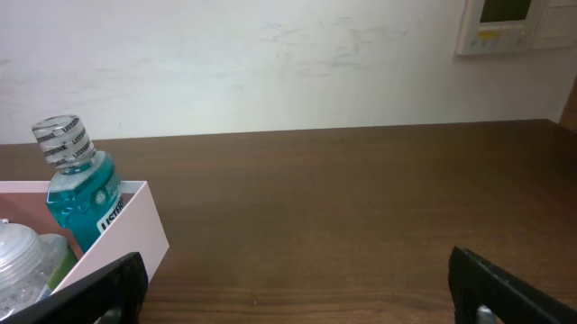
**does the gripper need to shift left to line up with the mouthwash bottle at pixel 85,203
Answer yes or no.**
yes

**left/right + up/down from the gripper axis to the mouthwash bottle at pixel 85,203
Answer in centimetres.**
left 15.6 centimetres; down 5.2 centimetres

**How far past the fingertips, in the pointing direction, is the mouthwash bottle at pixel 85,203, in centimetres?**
11.7 centimetres

